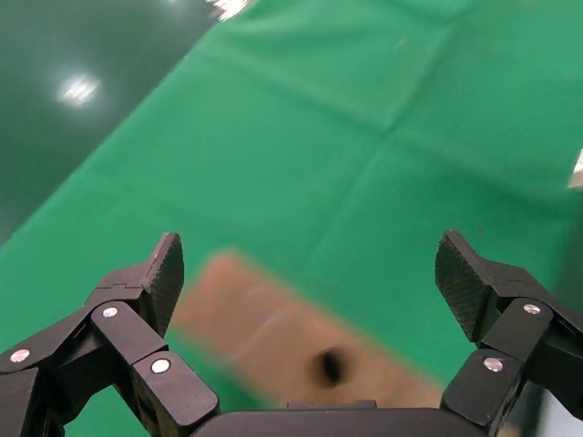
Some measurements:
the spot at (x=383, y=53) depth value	46cm
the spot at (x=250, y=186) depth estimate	39cm
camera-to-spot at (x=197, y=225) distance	37cm
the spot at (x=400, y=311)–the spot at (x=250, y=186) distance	18cm
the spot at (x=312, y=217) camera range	38cm
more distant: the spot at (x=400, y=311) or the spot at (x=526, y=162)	The spot at (x=526, y=162)
